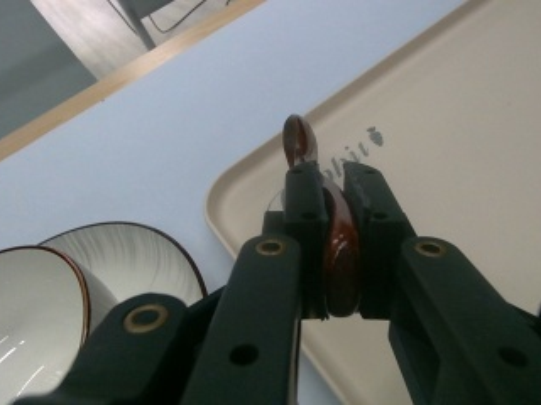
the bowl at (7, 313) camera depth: 18.3cm
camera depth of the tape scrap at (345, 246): not found
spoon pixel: (340, 253)
